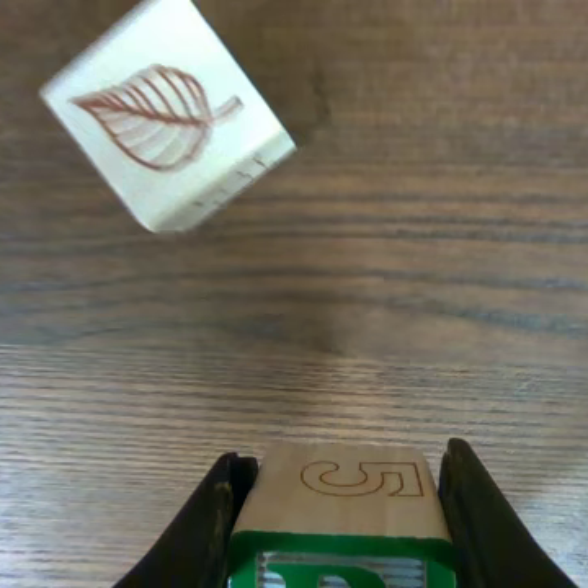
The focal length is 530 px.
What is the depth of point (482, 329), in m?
0.125
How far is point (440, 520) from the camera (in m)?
0.072
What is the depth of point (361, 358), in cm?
12.7
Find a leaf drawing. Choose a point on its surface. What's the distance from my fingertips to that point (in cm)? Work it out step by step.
Where the fingertips would meet: pixel (327, 482), depth ≈ 9.5 cm
Leaf drawing: pixel (155, 115), depth ≈ 9.0 cm
Forward = object depth − fingertip depth = 9.0 − 9.5 = -0.5 cm
Right of the fingertips ≈ -2.9 cm
Down from the fingertips ≈ -6.4 cm
Distance = √(forward² + right² + down²) = √((-0.5)² + (-2.9)² + (-6.4)²) = 7.0 cm
